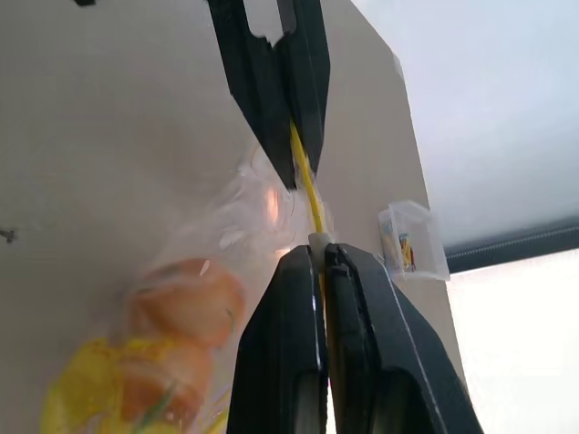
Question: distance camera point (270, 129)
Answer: Point (270, 129) lies at roughly 109 mm from the camera.

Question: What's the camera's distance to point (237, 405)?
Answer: In camera coordinates, point (237, 405) has a depth of 59 mm.

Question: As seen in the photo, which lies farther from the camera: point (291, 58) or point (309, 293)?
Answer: As for point (291, 58) and point (309, 293), the farther away is point (291, 58).

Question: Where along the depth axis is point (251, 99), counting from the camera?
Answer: The camera depth at point (251, 99) is 110 mm.

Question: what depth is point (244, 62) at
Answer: Measured from the camera, point (244, 62) is 105 mm away.

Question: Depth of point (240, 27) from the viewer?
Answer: The camera is separated from point (240, 27) by 102 mm.

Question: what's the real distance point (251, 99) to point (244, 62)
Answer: The segment joining point (251, 99) and point (244, 62) has a length of 11 mm.

